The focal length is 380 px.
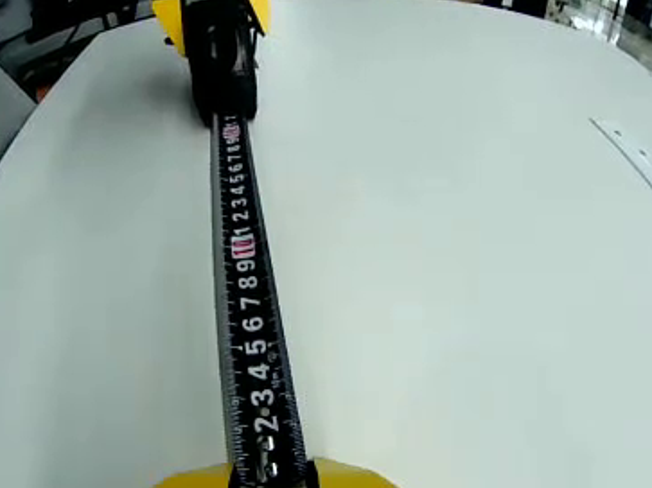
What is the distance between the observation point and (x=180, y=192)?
211 millimetres

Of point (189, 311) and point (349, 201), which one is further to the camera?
point (349, 201)

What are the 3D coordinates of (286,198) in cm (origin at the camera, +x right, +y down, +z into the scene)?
(-2.1, -2.5, 21.0)

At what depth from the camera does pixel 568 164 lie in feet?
0.843

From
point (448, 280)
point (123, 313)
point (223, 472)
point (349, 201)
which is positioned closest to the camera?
point (223, 472)

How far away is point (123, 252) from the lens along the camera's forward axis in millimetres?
181

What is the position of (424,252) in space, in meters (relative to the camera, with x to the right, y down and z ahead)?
(0.050, 0.003, 0.189)

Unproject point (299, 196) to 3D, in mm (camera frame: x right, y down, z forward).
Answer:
(-15, -27, 211)

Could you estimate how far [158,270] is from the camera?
175 mm

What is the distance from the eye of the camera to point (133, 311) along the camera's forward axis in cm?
15.9

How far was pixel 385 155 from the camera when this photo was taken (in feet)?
0.787

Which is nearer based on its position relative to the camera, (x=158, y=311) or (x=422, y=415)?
(x=422, y=415)

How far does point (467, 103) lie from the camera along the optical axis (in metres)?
0.300

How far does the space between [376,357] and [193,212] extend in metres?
0.124

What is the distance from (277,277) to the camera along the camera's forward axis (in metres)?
0.175

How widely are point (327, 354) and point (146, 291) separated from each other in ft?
0.298

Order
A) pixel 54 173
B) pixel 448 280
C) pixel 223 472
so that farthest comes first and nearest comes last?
pixel 54 173 > pixel 448 280 > pixel 223 472

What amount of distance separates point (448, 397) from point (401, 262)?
69mm

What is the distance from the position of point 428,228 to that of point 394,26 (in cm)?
36.7

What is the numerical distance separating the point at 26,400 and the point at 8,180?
0.674 ft

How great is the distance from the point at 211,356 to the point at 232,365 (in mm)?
23

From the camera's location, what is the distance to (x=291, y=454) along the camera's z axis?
107mm
